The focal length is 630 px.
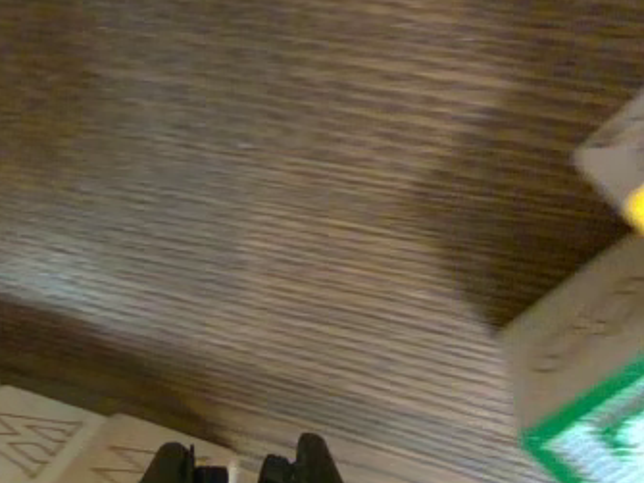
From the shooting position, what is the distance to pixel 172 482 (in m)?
0.072

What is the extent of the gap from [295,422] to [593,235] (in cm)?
6.5

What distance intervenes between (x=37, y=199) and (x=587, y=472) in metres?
0.109

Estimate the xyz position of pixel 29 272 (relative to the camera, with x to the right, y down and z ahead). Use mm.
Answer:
(-65, 7, 131)

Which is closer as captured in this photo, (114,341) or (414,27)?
(414,27)

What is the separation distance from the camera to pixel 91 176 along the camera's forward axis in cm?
12.1

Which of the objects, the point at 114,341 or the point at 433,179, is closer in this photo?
the point at 433,179

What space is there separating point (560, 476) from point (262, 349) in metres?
0.058

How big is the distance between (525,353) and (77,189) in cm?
8.8

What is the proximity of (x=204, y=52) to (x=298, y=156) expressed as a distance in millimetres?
25

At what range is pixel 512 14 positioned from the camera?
10.3 cm

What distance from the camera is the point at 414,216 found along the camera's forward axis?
114 mm

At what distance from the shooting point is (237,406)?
0.132 meters

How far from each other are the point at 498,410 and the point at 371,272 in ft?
0.115

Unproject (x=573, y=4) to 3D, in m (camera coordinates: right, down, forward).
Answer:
(0.036, -0.035, 0.101)

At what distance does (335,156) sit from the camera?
113mm

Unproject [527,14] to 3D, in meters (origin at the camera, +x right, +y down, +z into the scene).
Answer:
(0.030, -0.034, 0.102)

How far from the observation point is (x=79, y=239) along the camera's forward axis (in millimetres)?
126

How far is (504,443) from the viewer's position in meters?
0.125

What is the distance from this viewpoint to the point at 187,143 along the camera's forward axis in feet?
0.381

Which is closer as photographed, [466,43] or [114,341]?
[466,43]
